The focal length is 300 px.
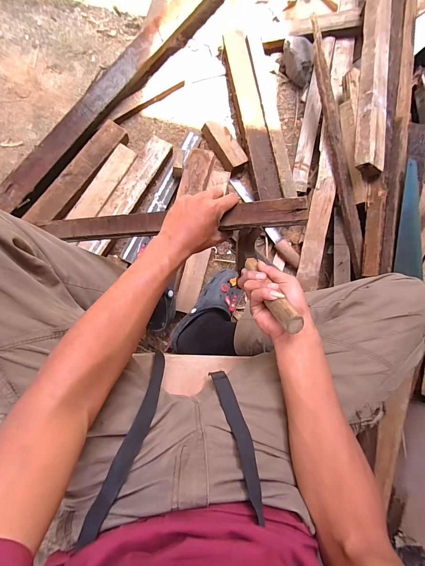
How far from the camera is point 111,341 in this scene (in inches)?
12.06

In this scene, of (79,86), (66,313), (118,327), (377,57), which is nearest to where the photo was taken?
(118,327)

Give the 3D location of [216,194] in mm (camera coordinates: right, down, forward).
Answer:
(6, -136, 454)

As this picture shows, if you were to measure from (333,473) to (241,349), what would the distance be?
29.1 centimetres

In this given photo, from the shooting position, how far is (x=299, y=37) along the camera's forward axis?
33.34 inches

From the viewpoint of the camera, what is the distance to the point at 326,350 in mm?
462

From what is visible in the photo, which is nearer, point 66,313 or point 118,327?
point 118,327

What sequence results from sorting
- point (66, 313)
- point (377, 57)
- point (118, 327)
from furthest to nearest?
1. point (377, 57)
2. point (66, 313)
3. point (118, 327)

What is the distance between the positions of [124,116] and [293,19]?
59.6 centimetres

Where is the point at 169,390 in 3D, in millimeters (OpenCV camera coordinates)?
(-75, 187, 511)

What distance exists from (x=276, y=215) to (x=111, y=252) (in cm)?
50.0

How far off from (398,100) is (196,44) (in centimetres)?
61.1

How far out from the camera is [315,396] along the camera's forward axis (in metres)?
0.378

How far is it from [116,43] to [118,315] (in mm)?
915

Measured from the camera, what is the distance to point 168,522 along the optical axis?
0.298m

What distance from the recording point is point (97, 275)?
50.9cm

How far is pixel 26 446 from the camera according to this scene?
8.73 inches

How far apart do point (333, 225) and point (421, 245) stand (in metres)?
0.204

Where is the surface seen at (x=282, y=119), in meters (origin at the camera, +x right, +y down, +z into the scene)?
(0.211, -0.493, 0.890)

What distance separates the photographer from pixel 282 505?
345 mm

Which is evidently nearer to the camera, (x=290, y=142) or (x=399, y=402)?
(x=399, y=402)

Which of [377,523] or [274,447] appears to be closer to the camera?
[377,523]

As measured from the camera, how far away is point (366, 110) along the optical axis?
722mm
